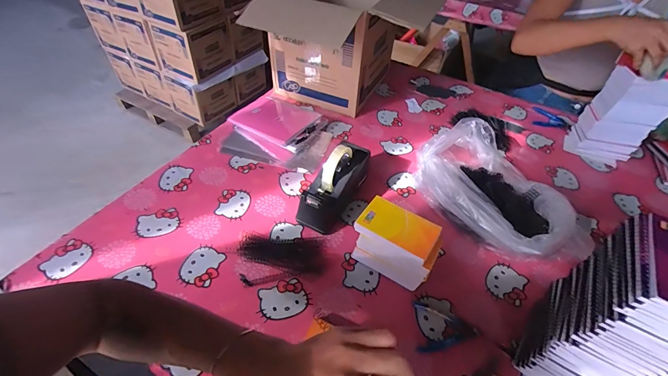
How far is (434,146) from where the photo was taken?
0.770 metres

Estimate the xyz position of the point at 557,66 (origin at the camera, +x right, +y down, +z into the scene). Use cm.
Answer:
(71.7, -38.9, 107.6)

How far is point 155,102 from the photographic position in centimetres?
237.9

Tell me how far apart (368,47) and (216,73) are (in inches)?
58.10

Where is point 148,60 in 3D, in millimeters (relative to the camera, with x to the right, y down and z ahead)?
(-1175, -806, 2129)

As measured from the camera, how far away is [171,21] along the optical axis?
68.66 inches

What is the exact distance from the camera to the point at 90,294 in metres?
0.349

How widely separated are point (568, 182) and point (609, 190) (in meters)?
0.105

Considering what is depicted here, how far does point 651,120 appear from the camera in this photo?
0.870m

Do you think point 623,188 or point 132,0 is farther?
point 132,0

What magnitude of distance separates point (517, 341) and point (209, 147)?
79.0cm

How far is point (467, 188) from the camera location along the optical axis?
72.7 cm

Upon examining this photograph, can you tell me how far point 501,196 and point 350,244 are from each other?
1.124 feet

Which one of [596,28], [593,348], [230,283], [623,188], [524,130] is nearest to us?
[593,348]

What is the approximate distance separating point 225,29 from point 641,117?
2067 millimetres

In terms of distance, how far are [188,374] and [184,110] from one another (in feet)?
6.633

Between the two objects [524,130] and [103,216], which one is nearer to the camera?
[103,216]

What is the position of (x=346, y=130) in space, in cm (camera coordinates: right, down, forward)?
(3.7, -16.6, 96.6)

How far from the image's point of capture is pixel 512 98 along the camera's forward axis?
1.151 meters

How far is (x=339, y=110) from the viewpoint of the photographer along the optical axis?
101.1 centimetres

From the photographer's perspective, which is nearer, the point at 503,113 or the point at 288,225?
the point at 288,225

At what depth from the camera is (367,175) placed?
31.98 inches

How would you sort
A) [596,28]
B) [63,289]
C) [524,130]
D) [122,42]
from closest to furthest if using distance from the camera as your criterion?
[63,289] → [596,28] → [524,130] → [122,42]
